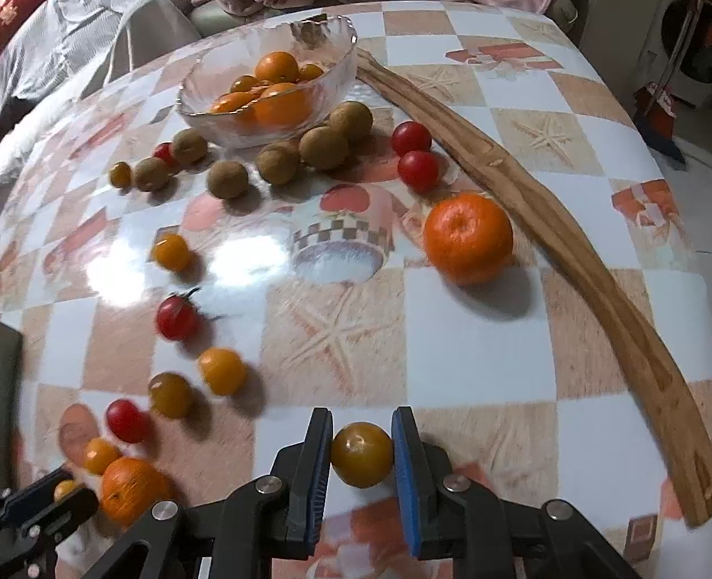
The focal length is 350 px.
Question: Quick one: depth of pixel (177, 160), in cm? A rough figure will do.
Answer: 21cm

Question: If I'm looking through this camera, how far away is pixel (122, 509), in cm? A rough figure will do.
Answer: 10cm

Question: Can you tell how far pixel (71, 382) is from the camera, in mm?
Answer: 162mm

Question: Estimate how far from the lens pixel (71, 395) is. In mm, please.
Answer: 158mm

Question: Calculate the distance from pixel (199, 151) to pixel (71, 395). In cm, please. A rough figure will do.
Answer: 18cm

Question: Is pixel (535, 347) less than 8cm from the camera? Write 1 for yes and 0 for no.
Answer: 0

